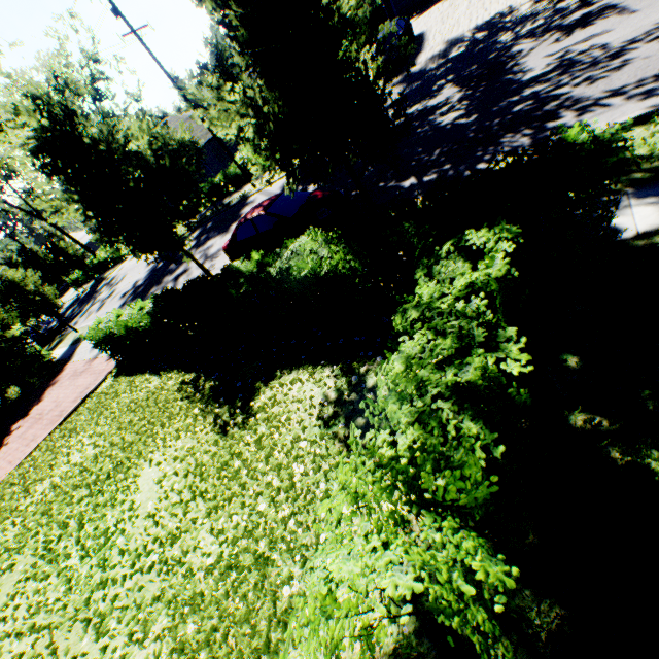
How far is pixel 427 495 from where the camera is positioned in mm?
3477

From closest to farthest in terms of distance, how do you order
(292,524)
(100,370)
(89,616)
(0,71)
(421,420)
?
(421,420), (292,524), (89,616), (100,370), (0,71)

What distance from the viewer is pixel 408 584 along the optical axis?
1.79 meters

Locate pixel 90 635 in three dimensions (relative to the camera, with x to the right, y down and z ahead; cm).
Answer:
(-323, 413, 445)

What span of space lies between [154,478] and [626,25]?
15214 millimetres

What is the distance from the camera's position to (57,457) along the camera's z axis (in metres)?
9.53

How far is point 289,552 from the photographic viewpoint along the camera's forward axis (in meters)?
3.75

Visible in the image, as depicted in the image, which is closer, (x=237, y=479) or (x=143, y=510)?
(x=237, y=479)

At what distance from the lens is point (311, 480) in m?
4.29

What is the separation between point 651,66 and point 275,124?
25.8ft

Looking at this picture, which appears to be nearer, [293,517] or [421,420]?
[421,420]

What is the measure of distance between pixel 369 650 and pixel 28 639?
5686 mm

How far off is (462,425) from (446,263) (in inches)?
84.1

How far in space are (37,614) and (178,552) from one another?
2.74 meters

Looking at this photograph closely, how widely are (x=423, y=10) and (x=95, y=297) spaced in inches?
1473

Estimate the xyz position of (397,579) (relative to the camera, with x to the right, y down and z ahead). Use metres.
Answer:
(0.38, 1.38, 1.82)

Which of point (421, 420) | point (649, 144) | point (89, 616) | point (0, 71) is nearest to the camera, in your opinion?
point (421, 420)

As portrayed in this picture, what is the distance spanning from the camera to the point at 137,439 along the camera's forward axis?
780cm

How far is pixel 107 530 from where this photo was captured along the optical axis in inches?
230

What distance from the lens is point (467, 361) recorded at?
264 cm

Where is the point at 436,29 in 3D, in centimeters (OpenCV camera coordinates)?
(623, -1754, 1925)

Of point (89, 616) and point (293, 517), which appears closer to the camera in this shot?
point (293, 517)

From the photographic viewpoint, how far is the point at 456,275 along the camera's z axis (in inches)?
134
